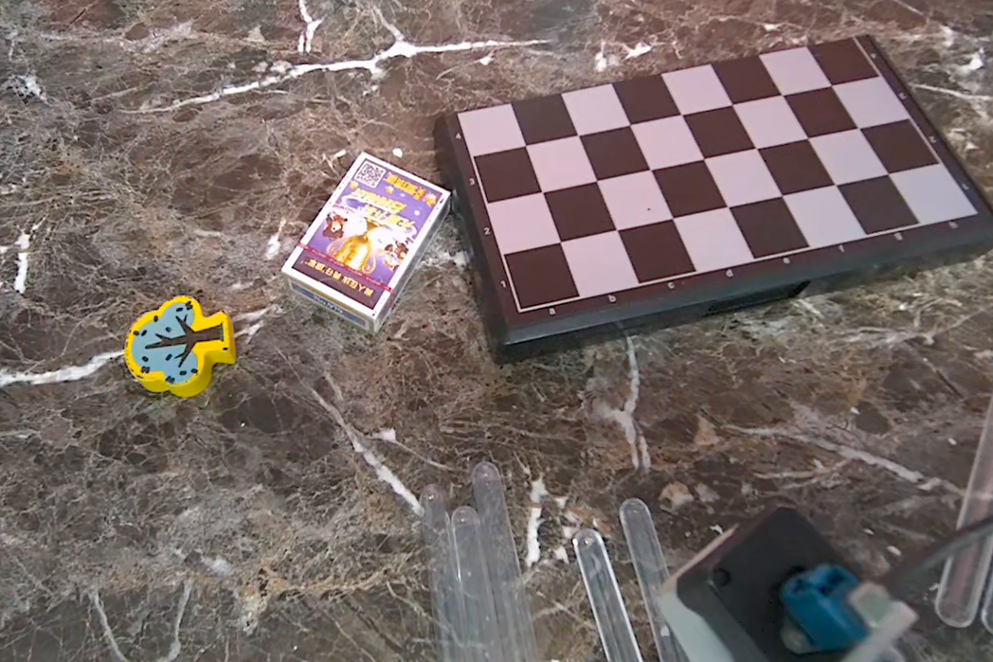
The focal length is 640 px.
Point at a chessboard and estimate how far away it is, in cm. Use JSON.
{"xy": [757, 179], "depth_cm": 35.4}
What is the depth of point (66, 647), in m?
0.288
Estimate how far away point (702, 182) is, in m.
0.354
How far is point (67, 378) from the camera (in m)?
0.343
